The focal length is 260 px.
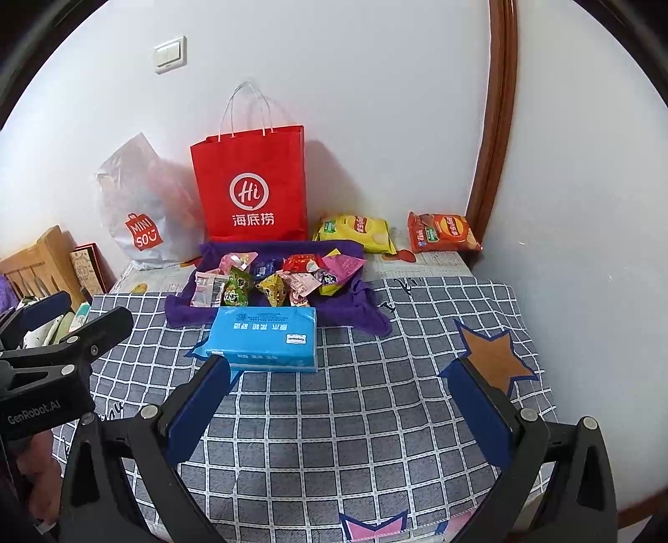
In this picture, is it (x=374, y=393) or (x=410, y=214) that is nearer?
(x=374, y=393)

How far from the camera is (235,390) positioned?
327 mm

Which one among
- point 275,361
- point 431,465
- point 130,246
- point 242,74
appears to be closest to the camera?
point 431,465

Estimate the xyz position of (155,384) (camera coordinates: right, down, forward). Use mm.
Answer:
(-296, 160, 311)

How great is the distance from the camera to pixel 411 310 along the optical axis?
0.455 meters

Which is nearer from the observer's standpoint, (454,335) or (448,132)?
(454,335)

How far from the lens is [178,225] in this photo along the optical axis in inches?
18.99

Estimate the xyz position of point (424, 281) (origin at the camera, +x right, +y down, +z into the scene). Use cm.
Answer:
(17.4, -0.6, 50.8)

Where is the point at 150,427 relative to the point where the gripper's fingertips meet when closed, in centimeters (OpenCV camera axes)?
(-6.0, 0.8, -7.5)

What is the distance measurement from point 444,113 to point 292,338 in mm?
606

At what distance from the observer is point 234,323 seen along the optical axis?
0.346m

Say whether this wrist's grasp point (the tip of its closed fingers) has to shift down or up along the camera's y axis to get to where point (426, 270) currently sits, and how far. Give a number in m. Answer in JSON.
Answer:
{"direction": "up", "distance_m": 0.068}

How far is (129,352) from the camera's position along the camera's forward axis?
0.345 m

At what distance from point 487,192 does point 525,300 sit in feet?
1.003

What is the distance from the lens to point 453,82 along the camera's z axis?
43.2cm

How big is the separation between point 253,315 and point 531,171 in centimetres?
63.8

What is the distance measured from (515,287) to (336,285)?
1.455 feet

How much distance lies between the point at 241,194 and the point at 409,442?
529 millimetres

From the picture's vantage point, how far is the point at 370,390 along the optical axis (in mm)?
340

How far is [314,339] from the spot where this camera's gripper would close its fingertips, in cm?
21.7

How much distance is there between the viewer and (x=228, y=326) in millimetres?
344

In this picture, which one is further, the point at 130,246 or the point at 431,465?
the point at 130,246

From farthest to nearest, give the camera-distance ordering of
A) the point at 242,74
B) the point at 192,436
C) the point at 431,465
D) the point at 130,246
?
the point at 130,246 > the point at 242,74 > the point at 431,465 > the point at 192,436

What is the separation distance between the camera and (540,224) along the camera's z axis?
0.422 metres

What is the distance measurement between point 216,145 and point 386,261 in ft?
1.452

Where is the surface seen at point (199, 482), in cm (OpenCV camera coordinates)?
(-17.6, 24.9, 21.5)

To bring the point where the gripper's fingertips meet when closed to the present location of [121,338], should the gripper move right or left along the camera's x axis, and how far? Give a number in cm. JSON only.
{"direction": "left", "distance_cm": 12.5}
